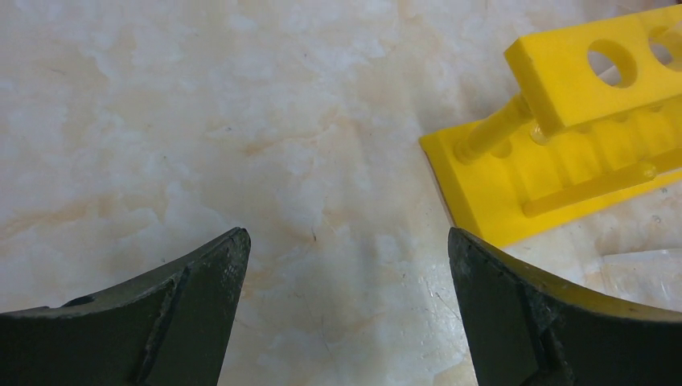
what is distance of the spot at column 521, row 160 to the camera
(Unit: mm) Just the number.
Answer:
203
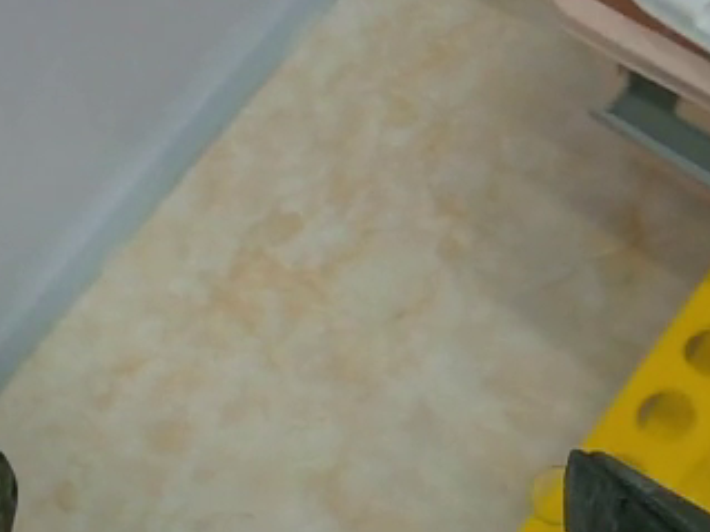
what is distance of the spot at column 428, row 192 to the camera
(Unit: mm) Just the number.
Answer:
558
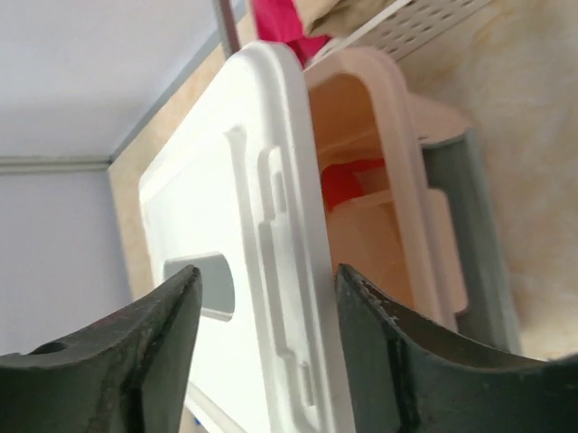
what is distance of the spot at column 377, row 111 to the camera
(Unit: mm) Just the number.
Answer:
178
